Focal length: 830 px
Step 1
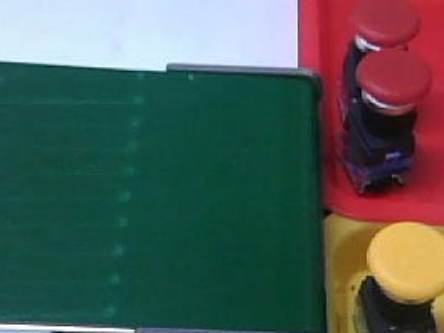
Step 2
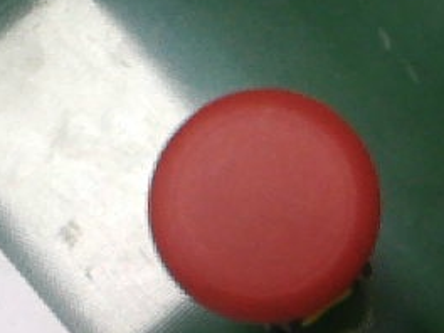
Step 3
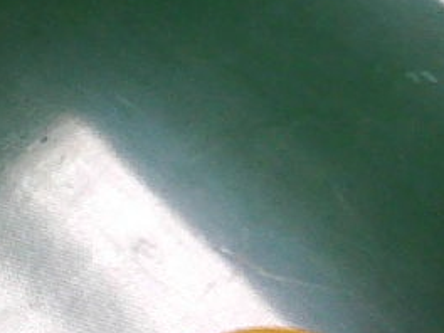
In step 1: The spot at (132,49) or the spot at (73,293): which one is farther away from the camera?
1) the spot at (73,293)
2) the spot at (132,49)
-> 2
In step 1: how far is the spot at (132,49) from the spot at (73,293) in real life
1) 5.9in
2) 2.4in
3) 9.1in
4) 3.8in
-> 3
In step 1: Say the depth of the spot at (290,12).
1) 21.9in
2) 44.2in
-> 1
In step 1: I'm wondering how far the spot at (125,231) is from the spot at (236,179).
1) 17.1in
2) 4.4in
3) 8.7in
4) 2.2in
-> 4
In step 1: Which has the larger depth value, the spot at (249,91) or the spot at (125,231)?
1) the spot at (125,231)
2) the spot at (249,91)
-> 2
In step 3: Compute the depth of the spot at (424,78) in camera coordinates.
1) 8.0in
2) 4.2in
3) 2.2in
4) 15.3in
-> 1
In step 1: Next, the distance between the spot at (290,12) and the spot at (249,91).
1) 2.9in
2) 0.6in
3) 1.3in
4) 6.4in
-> 4
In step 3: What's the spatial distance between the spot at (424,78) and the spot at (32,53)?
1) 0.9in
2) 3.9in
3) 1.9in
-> 2
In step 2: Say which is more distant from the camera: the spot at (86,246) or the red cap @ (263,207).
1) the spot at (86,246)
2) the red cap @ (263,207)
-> 1
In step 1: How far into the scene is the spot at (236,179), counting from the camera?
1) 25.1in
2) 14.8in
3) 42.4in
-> 2
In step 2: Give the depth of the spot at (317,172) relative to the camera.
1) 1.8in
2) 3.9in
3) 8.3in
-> 2
